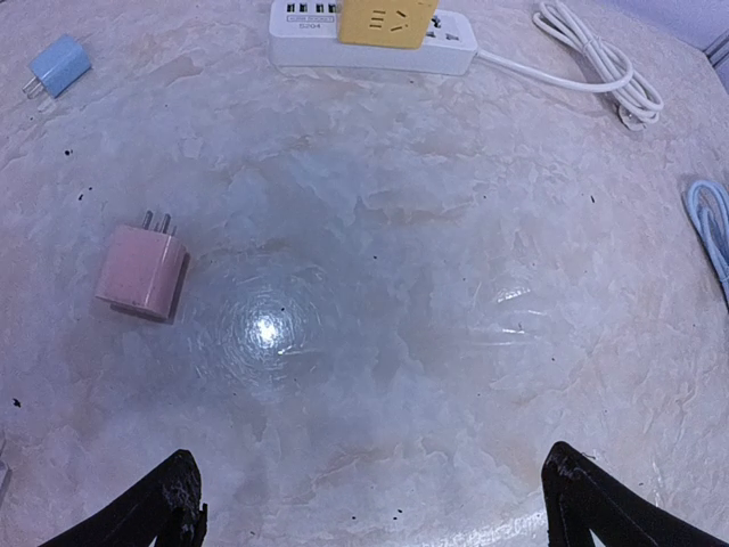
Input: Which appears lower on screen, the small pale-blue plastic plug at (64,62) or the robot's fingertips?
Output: The robot's fingertips
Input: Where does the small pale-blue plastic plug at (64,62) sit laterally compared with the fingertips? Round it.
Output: Left 23cm
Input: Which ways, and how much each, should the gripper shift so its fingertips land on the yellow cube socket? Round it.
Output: Right 2cm, up 13cm and forward 21cm
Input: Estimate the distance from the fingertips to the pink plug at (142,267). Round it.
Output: Around 16cm
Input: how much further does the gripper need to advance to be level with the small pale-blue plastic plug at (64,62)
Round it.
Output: Around 21cm
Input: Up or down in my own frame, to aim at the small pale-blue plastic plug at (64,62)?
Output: Up
